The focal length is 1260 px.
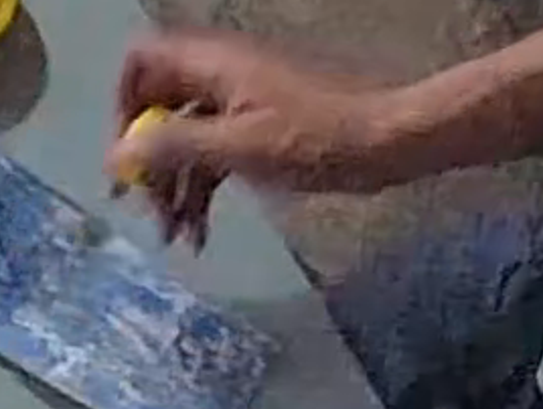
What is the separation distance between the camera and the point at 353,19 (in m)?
1.761

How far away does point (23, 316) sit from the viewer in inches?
25.22

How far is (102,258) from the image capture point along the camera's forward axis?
658mm

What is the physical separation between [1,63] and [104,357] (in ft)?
0.556

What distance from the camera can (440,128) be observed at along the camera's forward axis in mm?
549

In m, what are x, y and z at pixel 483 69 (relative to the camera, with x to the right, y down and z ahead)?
(0.091, -0.058, 0.547)

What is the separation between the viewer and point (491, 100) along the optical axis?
0.542 metres

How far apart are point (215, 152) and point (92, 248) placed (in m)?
0.131

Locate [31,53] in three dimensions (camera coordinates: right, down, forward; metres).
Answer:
(-0.130, -0.082, 0.678)

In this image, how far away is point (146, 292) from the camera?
0.655 meters

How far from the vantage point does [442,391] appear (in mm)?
773

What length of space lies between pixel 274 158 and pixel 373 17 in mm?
1229

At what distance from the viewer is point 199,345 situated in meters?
0.644

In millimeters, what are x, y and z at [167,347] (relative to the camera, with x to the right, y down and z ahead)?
(-53, 73, 642)

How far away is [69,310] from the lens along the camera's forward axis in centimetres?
64.5
